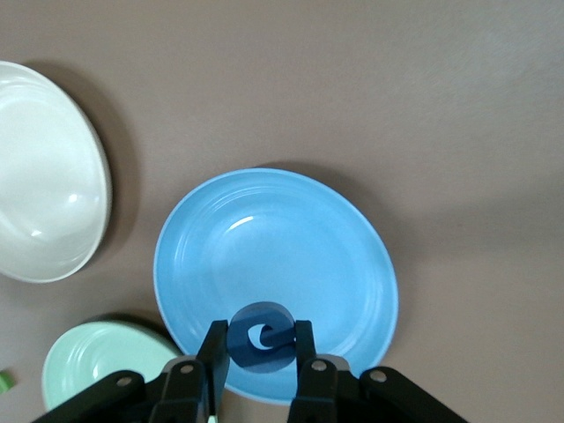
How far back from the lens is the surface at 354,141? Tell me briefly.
25.7 centimeters.
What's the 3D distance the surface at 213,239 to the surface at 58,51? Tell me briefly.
Estimated: 22.0 centimeters.
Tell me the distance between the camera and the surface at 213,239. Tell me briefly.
29.5 centimeters or so.
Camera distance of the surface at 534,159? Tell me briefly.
Close to 23.0 centimeters.
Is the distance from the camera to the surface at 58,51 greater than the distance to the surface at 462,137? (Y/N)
Y
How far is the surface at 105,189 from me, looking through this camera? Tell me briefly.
Maybe 30.0 centimeters.
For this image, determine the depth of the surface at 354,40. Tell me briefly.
Its depth is about 24.3 centimeters.
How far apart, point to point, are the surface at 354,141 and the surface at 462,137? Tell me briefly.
approx 7.5 centimeters
